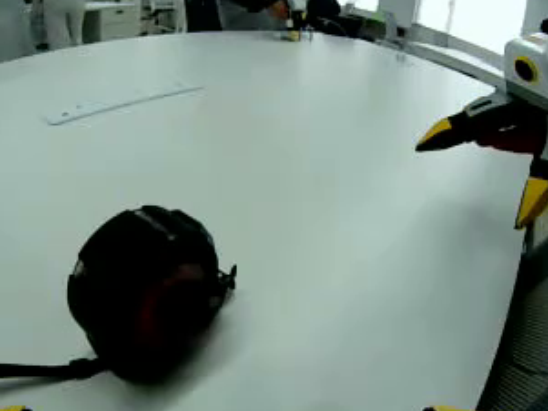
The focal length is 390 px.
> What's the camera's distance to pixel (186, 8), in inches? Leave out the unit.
59.9
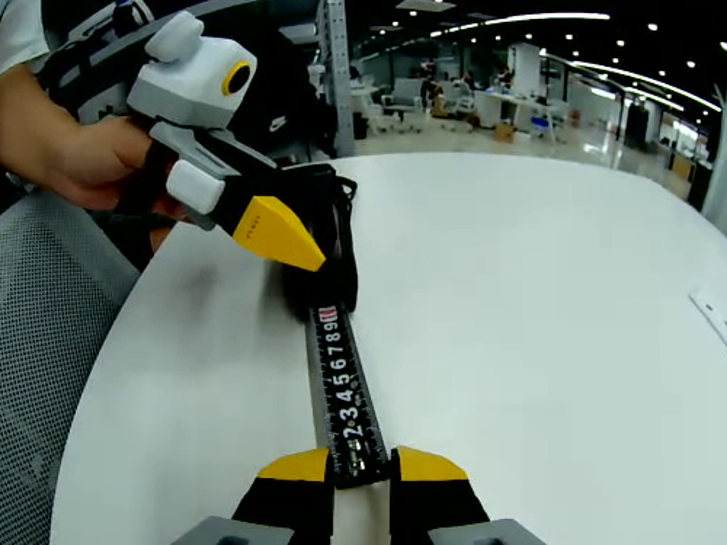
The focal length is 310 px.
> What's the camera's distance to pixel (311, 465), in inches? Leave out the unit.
3.2
